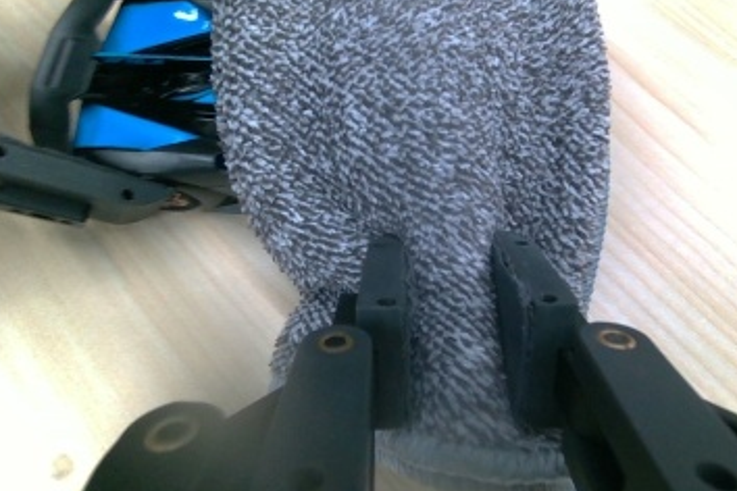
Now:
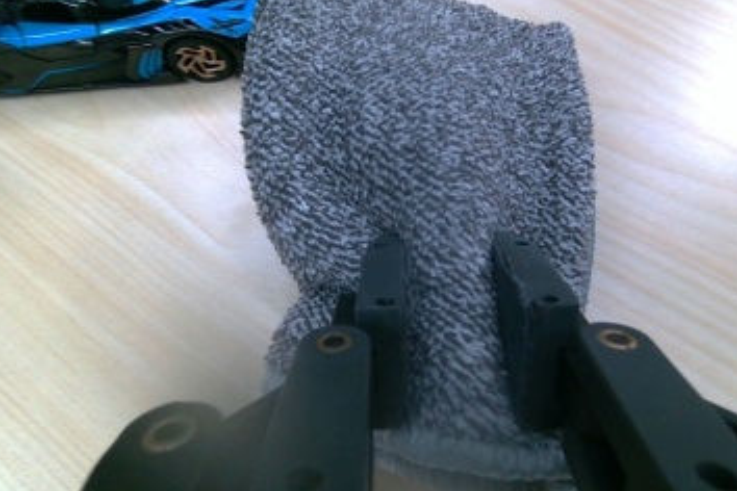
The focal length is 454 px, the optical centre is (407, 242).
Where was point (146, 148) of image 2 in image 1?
hidden
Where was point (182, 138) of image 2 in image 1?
hidden
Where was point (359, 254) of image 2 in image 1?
moved
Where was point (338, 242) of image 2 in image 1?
moved
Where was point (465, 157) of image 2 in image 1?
moved
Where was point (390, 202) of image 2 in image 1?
moved
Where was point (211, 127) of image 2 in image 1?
hidden
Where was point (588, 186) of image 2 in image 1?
moved
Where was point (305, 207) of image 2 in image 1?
moved
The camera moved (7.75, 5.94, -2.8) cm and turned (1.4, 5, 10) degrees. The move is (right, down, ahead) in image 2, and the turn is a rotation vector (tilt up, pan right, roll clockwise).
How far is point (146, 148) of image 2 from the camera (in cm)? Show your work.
Same point in image 1: hidden, so can't triangulate
Estimated depth ≈ 16.3 cm
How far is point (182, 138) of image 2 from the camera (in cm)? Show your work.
Same point in image 1: hidden, so can't triangulate
Estimated depth ≈ 16.6 cm
